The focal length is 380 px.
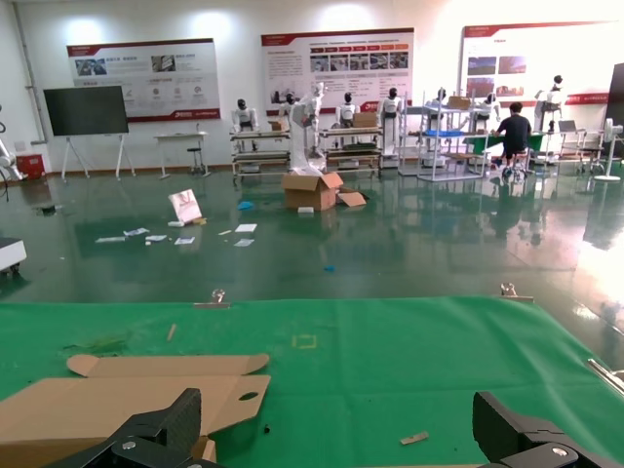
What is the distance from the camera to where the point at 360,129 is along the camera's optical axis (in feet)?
23.429

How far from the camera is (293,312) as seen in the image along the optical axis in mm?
738

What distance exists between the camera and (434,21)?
6.570 meters

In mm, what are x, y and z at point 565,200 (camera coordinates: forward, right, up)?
(5343, 3542, 510)

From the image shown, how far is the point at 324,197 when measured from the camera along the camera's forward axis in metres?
4.652

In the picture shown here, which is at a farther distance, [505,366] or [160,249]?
[160,249]

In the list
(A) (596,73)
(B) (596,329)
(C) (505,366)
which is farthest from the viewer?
(A) (596,73)

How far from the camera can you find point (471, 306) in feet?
2.375

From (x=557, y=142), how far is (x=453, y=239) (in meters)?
4.306

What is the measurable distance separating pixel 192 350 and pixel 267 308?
0.174 metres

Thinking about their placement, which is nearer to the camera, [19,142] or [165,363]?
[165,363]

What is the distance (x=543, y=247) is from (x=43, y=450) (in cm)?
425.6

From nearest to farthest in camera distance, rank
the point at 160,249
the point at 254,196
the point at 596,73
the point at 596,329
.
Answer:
1. the point at 596,329
2. the point at 160,249
3. the point at 254,196
4. the point at 596,73

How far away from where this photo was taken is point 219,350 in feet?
2.045

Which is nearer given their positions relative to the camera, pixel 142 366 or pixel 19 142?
pixel 142 366

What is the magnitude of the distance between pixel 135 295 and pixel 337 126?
5.327 meters

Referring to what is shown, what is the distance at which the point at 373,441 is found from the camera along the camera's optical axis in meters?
0.436

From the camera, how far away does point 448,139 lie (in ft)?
22.797

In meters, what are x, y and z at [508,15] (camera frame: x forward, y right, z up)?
(6.434, 3.311, 3.773)

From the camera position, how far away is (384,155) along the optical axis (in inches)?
289.56

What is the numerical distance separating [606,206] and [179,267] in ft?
17.291

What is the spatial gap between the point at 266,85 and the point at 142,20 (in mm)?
2406

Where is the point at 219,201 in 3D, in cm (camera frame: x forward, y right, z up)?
(545.4, -134.4, 50.1)
